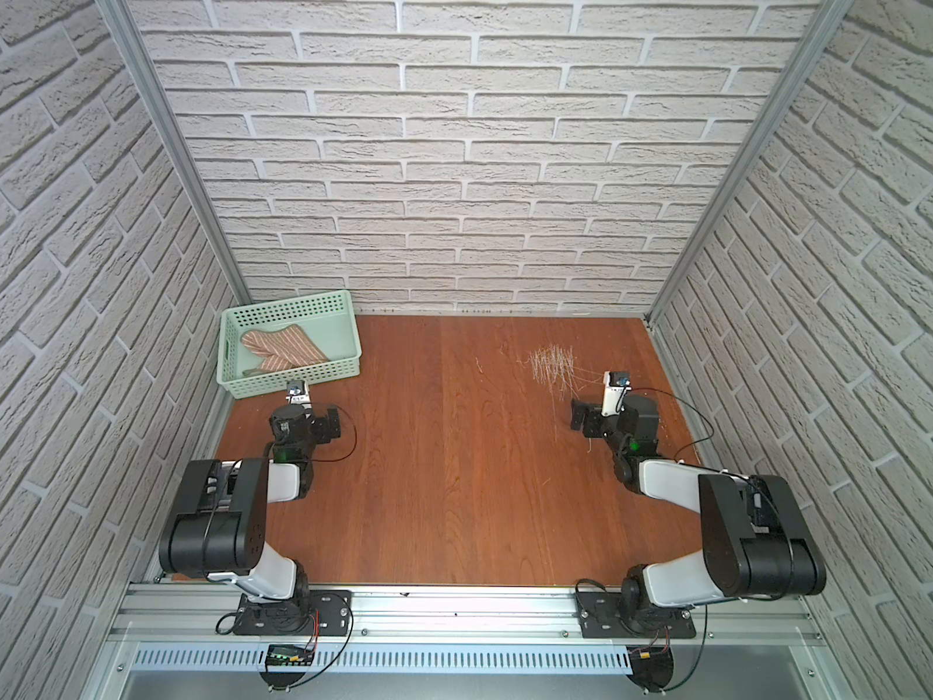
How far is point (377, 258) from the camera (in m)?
1.125
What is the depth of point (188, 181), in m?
0.923
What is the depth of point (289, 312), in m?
1.179
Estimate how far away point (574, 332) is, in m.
1.205
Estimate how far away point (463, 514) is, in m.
0.873
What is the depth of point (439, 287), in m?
1.204
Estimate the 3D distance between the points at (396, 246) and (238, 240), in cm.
40.4
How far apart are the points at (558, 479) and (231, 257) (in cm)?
97.5
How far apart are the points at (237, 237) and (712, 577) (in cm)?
115.1
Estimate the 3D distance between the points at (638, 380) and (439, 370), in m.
0.516
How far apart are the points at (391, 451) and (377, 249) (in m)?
0.516
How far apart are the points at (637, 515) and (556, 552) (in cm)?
19.7
